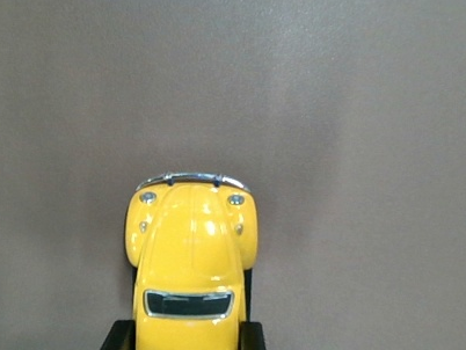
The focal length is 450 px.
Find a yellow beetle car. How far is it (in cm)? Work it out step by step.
Location: (191, 223)
Opposite edges: (133, 316), (247, 316)
Size in the image = 247 - 133 = 114 px
Real size ~ 3.8 cm
Distance from the camera = focal length * real size / size in the image = 450 * 3.8 / 114 = 15.0 cm
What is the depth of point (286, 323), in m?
0.180
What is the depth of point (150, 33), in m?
0.164
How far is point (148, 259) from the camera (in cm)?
14.9
